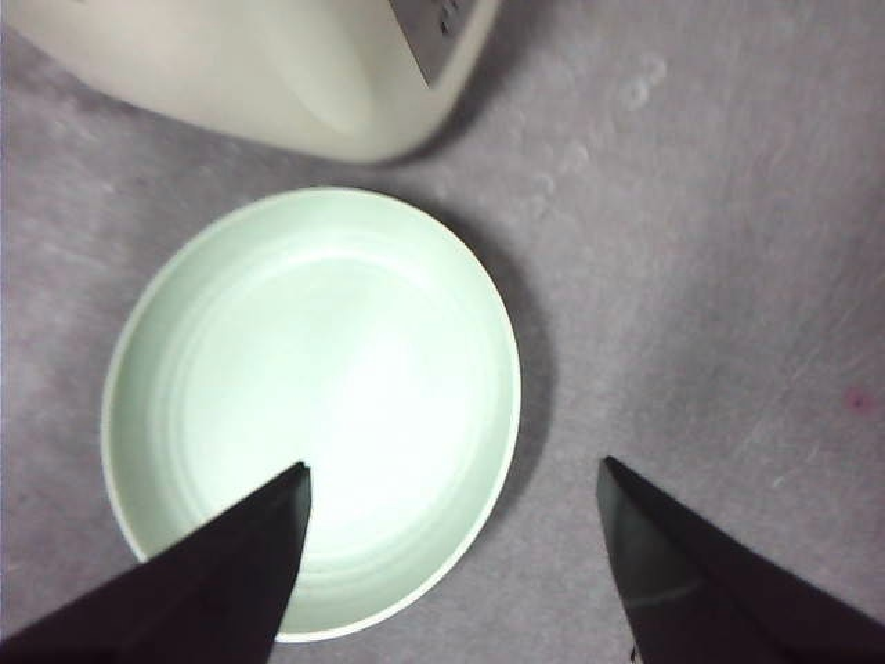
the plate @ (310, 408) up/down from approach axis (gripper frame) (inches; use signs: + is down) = 2.7
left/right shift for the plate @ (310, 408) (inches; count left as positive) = 2.7
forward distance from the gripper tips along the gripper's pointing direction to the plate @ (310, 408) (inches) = 6.2
